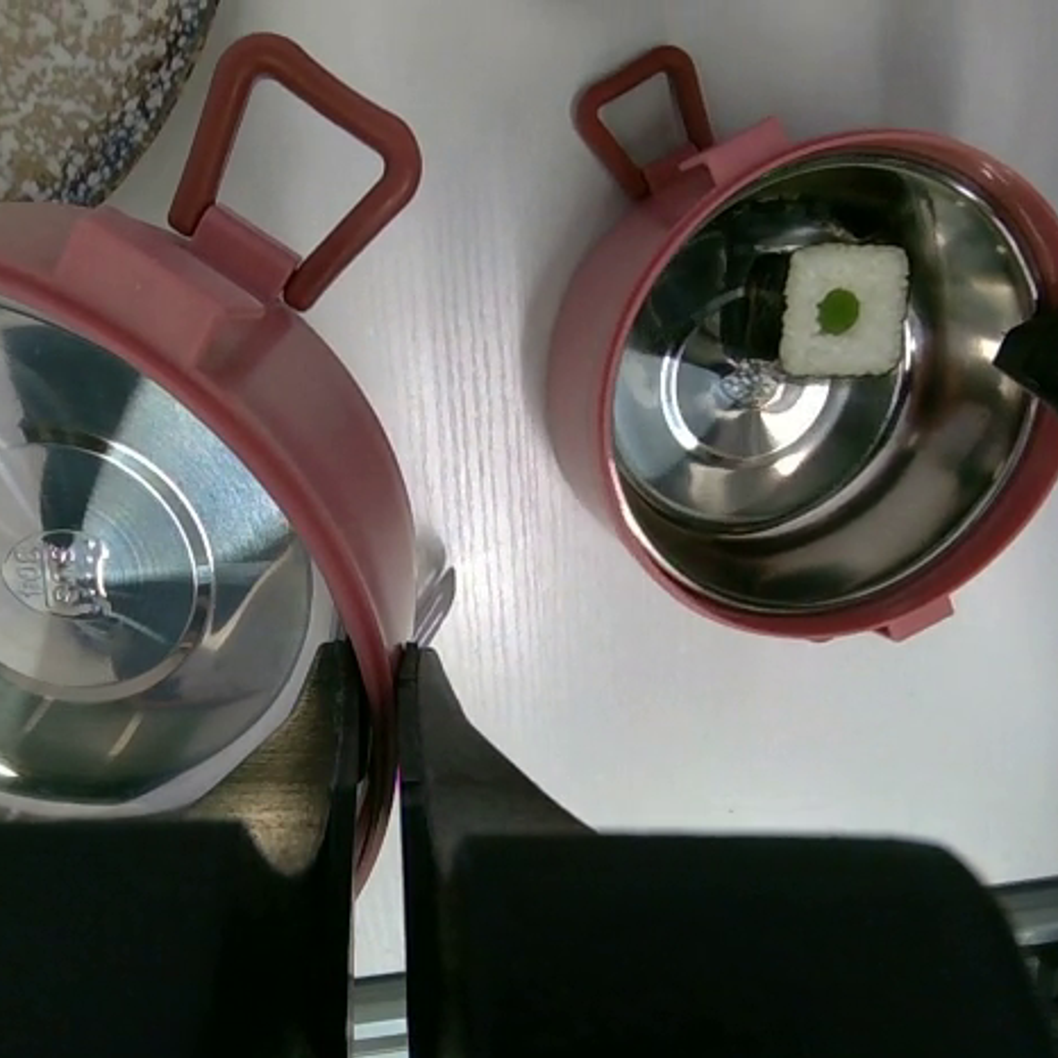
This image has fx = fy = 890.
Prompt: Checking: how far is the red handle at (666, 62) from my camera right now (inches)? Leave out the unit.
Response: 10.8

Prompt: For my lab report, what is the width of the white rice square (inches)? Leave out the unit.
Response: 1.6

